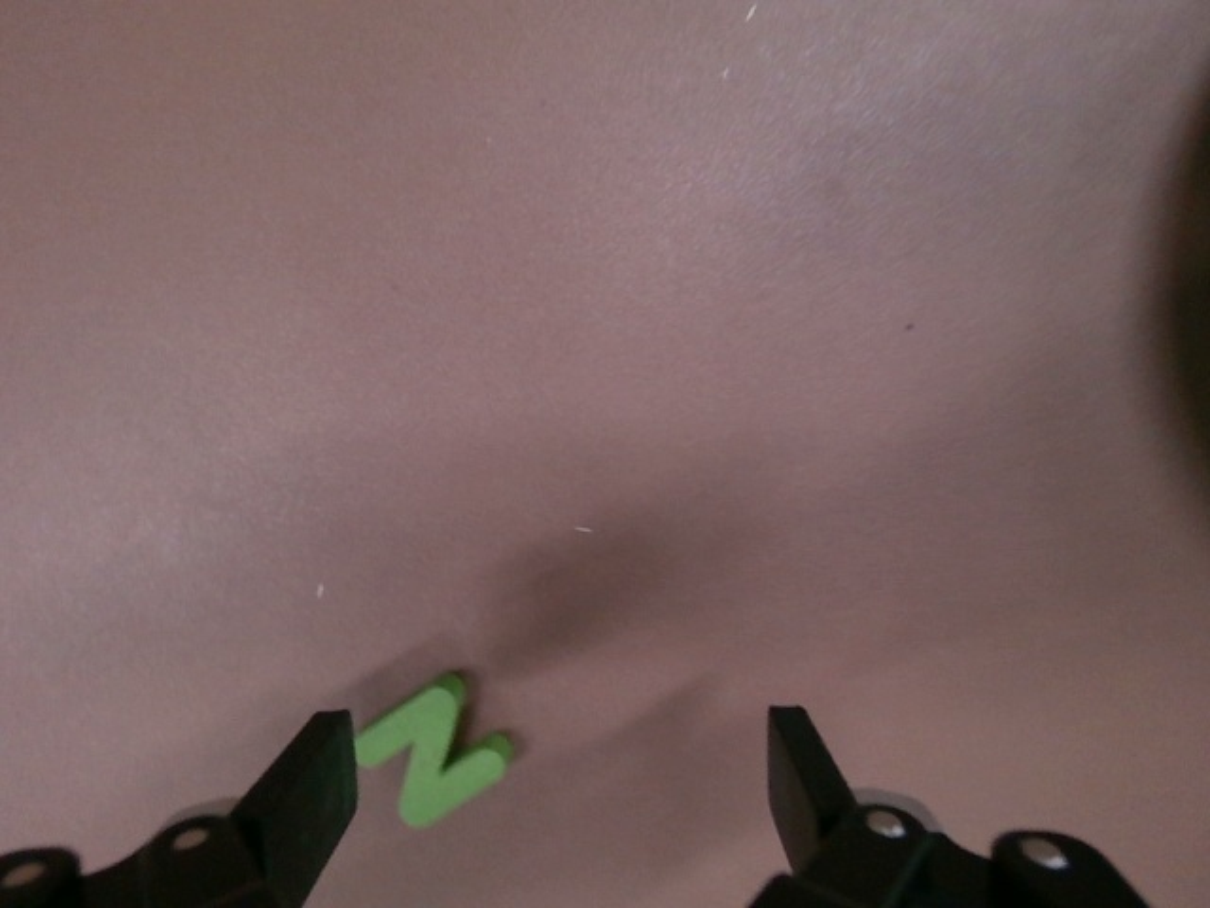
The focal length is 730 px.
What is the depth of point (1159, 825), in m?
0.191
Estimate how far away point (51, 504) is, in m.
0.186
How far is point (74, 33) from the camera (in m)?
0.169
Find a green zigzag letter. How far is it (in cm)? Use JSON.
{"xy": [439, 784], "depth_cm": 18.6}
